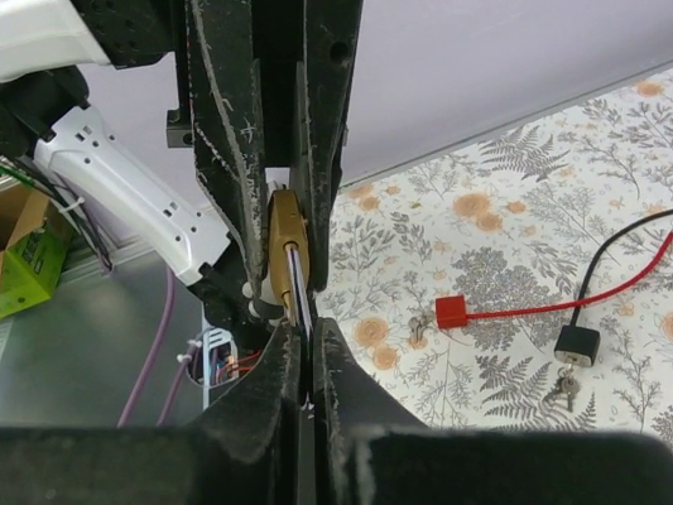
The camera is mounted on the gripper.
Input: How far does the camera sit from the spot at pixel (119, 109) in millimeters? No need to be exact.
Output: 754 mm
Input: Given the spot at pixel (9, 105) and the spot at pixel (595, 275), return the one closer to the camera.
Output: The spot at pixel (9, 105)
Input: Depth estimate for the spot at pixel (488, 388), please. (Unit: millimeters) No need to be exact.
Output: 529 mm
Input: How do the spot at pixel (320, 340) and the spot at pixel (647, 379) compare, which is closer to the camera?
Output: The spot at pixel (320, 340)
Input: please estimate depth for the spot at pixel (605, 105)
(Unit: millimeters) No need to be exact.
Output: 759 mm
